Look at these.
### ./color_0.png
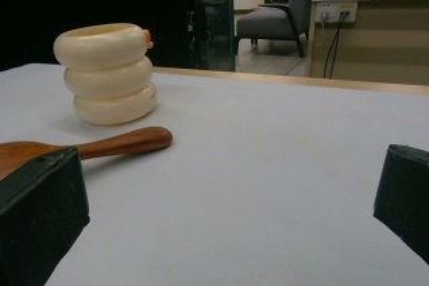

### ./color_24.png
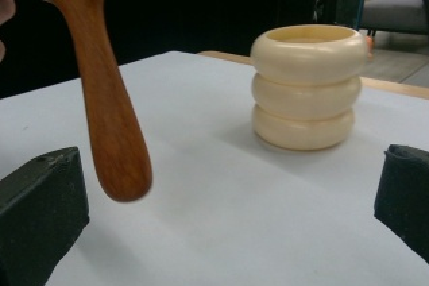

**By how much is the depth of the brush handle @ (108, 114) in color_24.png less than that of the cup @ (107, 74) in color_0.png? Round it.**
17 centimeters

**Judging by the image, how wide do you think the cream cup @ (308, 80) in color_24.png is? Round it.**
10 centimeters

